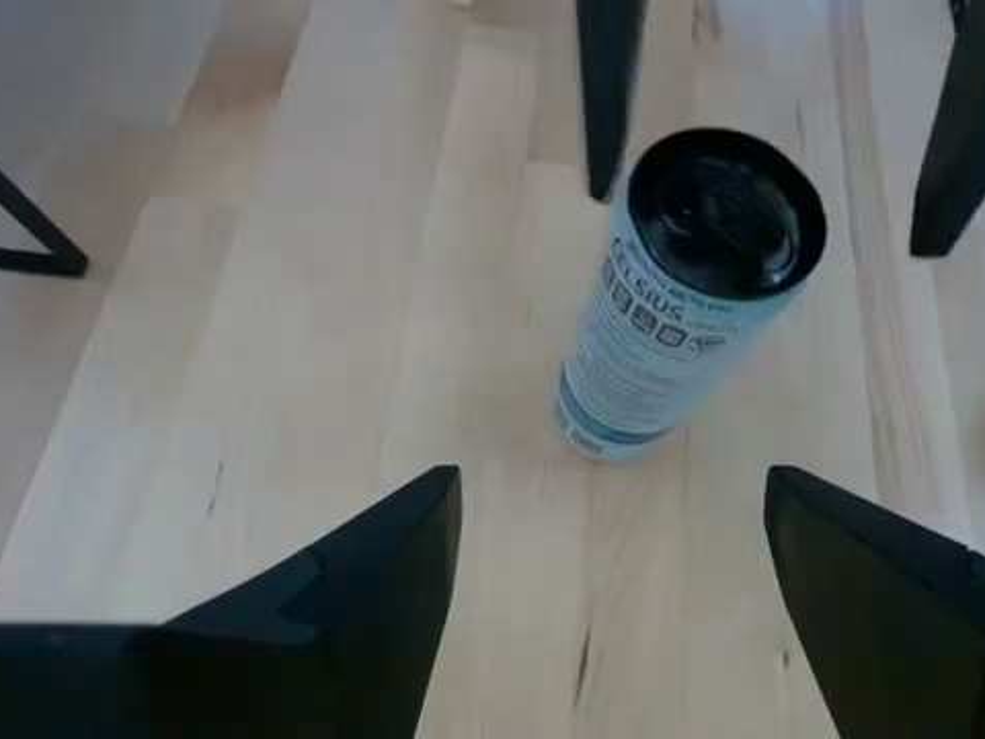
Question: lateral offset of the slim can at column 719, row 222 from the end effector's fingertips. Give it in mm. Leave out the unit. Count right as positive.
Answer: 33

Question: How far forward is the slim can, measured from the fingertips along where the gripper points in mm? Leave out the unit.
Answer: 79

Question: What is the vertical displacement of the slim can from the gripper axis in the gripper's frame in mm? Leave out the unit. Positive means up.
Answer: 34

